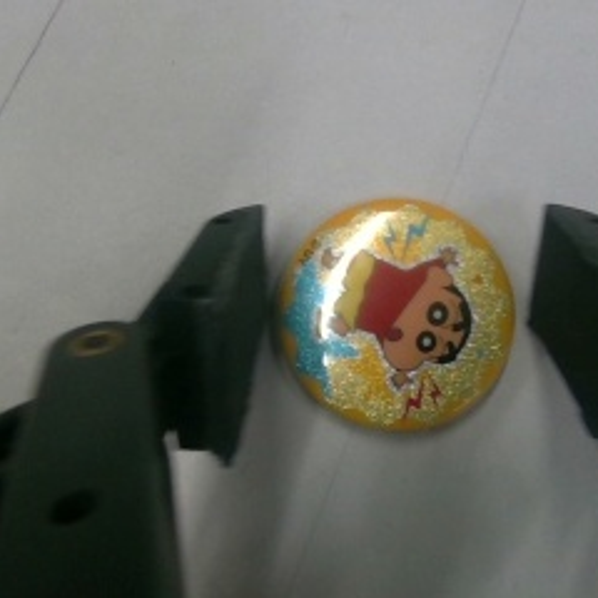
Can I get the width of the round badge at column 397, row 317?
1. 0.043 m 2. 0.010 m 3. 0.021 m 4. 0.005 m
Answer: 1
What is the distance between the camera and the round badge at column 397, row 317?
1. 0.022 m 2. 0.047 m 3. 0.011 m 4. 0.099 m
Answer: 4
